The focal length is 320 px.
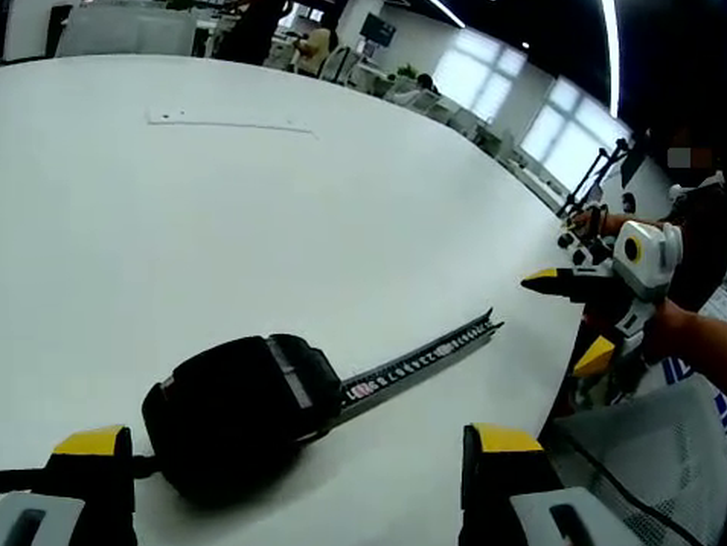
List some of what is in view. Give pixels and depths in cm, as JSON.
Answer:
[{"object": "case", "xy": [243, 412], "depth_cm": 9.4}]

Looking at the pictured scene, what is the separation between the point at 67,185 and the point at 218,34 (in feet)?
10.73

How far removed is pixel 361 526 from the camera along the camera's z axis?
0.14m

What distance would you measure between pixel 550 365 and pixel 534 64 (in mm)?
5961

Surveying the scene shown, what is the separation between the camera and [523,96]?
14.616 feet

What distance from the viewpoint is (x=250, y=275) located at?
24.0 cm

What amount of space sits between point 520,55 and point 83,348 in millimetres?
6375

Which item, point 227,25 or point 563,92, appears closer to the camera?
point 227,25

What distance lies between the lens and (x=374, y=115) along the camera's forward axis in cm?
92.4

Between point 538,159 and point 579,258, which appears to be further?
point 538,159

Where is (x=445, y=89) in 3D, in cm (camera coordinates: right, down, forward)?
(162.1, -330.6, 509.3)

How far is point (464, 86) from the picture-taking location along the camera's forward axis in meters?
4.96

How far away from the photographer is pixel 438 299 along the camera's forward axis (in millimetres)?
338

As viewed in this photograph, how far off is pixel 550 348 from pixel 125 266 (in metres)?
0.50

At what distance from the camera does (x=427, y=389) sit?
242mm

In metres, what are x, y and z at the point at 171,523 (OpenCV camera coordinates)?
(-0.085, 0.123, 0.099)

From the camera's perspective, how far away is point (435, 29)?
4843 mm
